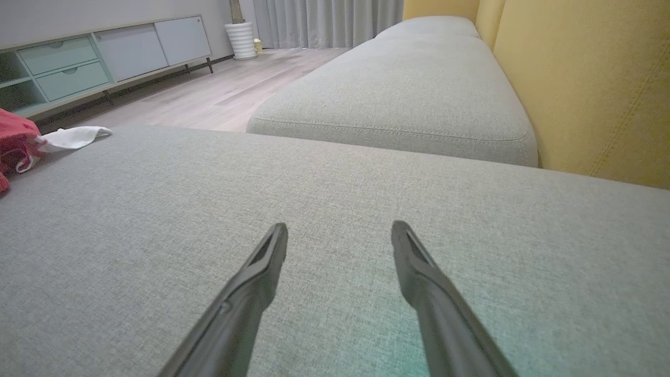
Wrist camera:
The distance between the lens and the white ribbed planter @ (241, 40) is 2957 millimetres.
The distance between the lens and the white cloth @ (73, 137) is 367 millimetres.
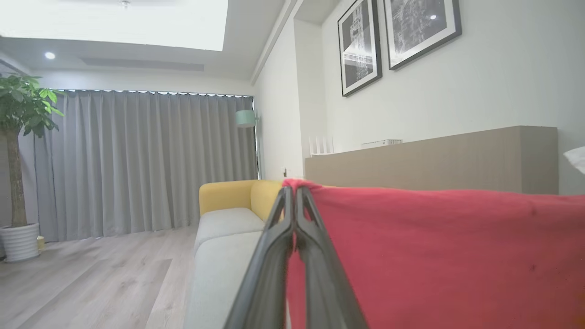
The distance between the lens and the yellow-and-grey fabric sofa @ (228, 197) is 2841 millimetres.
The distance between the lens and pixel (127, 182) is 3231 millimetres.
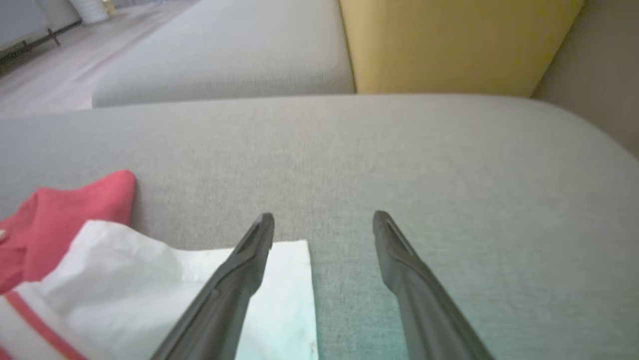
The distance between the lens and the yellow cushion @ (449, 45) is 360 millimetres.
The distance between the lens and pixel (564, 153) is 233 millimetres.
